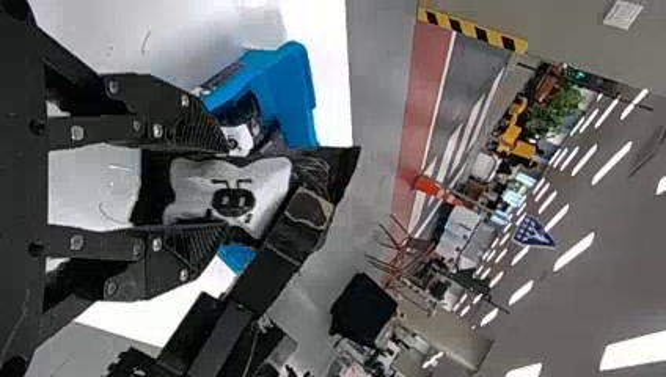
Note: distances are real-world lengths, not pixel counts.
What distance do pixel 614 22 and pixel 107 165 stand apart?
240.1cm

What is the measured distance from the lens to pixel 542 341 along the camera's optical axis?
184.13 inches

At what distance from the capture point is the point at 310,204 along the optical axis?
20.4 centimetres

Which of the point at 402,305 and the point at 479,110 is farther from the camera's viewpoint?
the point at 402,305

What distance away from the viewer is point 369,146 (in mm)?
3142

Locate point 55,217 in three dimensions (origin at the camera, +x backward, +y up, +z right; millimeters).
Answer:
(-347, -31, -286)

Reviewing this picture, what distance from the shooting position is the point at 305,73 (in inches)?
17.82

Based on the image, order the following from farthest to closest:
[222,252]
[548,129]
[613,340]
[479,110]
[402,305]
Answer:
[548,129], [402,305], [479,110], [613,340], [222,252]

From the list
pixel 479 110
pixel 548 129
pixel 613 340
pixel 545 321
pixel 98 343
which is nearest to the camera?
pixel 98 343

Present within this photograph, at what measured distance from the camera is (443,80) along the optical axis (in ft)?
12.72

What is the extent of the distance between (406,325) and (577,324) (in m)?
3.75

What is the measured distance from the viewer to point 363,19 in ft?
6.79

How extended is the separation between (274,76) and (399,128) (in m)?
3.18

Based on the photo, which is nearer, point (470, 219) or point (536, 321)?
point (536, 321)

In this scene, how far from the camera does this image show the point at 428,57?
319.5cm

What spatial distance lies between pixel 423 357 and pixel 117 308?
8301 mm

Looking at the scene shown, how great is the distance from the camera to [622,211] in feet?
15.19

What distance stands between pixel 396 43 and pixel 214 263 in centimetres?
240.1

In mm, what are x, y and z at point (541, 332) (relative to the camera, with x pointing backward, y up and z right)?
(-4861, -2098, 2998)

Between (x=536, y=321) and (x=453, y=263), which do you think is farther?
(x=453, y=263)

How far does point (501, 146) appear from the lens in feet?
28.98

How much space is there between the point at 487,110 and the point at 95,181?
761.1 centimetres

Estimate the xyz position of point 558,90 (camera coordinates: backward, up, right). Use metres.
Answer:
(-9.151, 2.637, 6.111)
